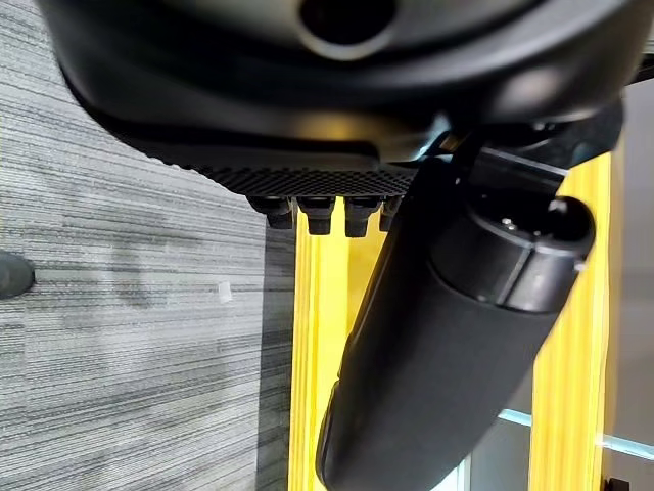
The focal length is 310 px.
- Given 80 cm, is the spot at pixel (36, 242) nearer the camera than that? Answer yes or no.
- yes
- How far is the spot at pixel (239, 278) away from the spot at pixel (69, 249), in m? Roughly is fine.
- 0.27 m
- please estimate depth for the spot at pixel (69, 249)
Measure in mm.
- 447 mm
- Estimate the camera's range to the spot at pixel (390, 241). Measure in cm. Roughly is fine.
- 7 cm
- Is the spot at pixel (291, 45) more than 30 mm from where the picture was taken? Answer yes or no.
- yes
